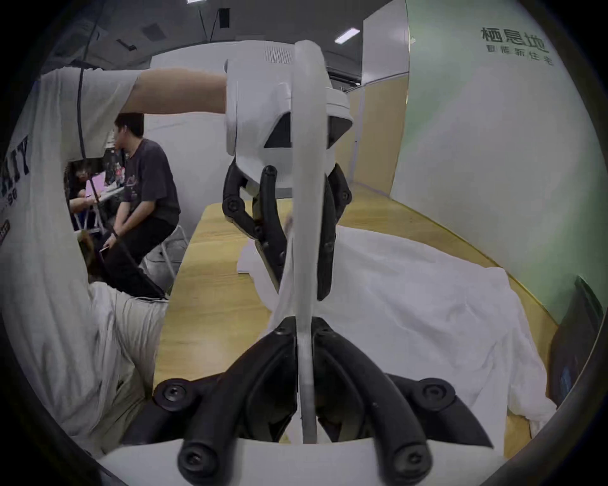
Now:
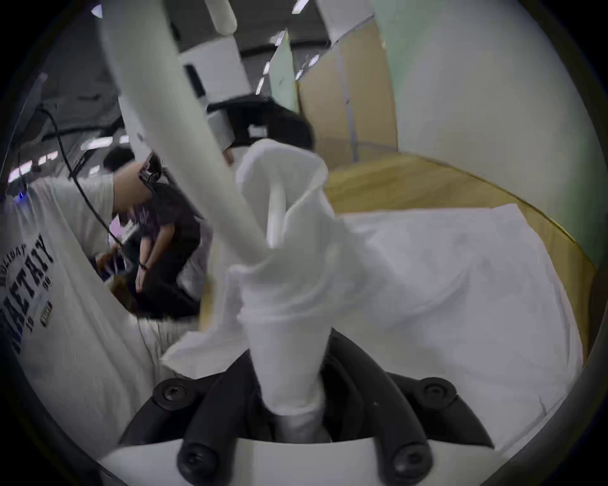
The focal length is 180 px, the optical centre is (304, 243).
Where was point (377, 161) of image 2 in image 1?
[369, 201]
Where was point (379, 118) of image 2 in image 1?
[381, 164]
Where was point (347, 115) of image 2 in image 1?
[352, 153]
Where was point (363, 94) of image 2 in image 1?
[373, 138]
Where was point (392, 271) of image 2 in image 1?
[373, 296]
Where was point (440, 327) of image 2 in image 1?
[413, 351]
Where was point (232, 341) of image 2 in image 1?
[202, 331]
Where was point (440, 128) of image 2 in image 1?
[435, 186]
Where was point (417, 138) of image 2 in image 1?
[410, 191]
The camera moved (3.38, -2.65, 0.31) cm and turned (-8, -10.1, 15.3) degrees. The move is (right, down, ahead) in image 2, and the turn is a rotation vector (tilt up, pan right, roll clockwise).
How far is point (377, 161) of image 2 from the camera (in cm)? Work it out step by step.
Same point in image 1: (369, 201)
Lens distortion: too large to triangulate
Depth by eye ~ 60.8 cm
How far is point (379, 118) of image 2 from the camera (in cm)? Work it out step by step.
Same point in image 1: (381, 164)
Lens distortion: too large to triangulate
Depth by eye ~ 67.7 cm
